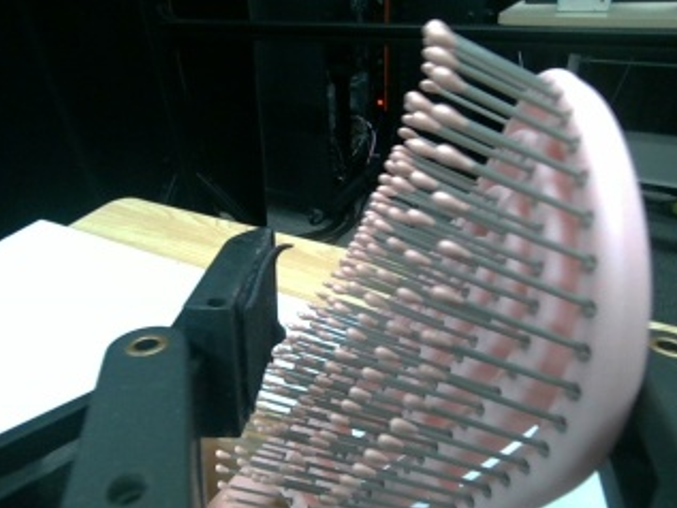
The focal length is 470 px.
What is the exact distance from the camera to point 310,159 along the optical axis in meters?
1.524

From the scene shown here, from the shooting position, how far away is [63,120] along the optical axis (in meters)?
1.185

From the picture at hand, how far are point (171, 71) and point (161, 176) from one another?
0.343 meters

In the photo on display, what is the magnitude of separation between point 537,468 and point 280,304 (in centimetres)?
29.5

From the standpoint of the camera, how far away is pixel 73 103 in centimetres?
119.8

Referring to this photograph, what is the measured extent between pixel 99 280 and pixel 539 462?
15.63 inches

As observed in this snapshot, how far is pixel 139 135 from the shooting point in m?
1.381

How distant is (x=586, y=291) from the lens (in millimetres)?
65

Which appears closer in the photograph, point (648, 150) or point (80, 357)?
point (80, 357)

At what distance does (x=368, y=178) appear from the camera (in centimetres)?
178.7

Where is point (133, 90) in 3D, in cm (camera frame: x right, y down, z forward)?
(-58.7, -46.8, 132.6)

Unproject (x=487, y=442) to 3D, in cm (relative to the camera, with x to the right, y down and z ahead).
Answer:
(2.5, 3.1, 7.7)

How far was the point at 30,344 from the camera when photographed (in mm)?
333

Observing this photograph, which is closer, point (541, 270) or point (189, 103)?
point (541, 270)

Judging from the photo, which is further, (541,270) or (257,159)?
(257,159)

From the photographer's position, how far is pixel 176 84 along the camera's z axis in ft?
4.337

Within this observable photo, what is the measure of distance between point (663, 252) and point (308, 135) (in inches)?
48.67

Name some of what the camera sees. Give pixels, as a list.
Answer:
- pink brush [509, 308]
